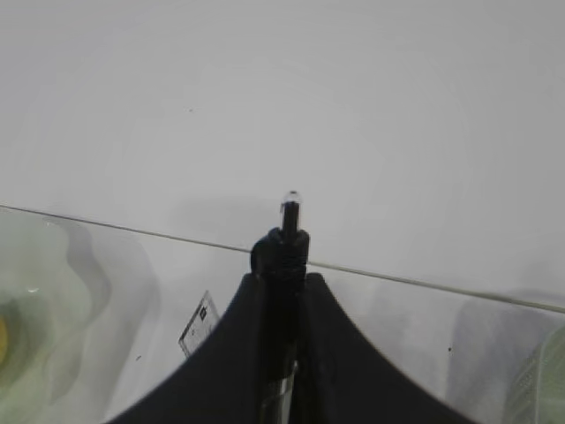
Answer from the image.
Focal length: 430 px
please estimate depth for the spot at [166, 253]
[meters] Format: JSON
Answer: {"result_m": 0.404}
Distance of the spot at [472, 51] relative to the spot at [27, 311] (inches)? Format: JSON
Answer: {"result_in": 22.4}
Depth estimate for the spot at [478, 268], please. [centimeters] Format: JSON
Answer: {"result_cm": 37.6}
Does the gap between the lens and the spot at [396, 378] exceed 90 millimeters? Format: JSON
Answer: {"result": false}
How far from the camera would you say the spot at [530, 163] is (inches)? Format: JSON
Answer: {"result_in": 17.4}
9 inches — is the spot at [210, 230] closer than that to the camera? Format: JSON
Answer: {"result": false}
